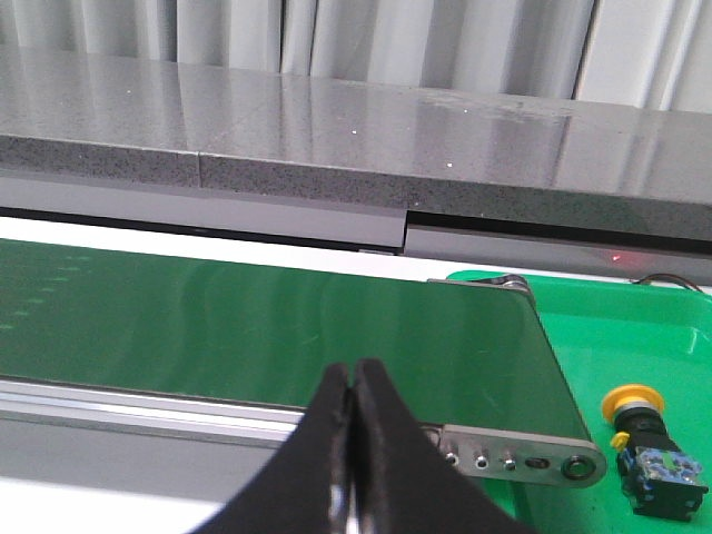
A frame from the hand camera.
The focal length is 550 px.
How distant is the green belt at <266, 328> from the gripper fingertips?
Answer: The green belt at <266, 328> is located 227 mm from the end effector's fingertips.
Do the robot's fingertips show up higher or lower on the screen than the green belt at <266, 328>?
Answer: In the picture, the robot's fingertips appear lower than the green belt at <266, 328>.
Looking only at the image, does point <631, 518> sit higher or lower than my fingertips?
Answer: In the image, point <631, 518> appears lower than the fingertips.
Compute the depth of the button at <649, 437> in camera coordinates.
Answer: The image puts the button at <649, 437> at a depth of 327 mm.
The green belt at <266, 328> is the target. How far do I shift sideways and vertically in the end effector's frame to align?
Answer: To center the green belt at <266, 328> on the tool axis, the gripper moves 57 mm left and 90 mm down.
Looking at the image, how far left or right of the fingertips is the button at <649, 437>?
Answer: The left-right offset of the button at <649, 437> with respect to the end effector is 171 mm right.
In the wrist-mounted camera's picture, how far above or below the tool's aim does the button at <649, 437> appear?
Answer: In the wrist view, the vertical jog that puts the tool tip in line with the button at <649, 437> is 145 mm down.
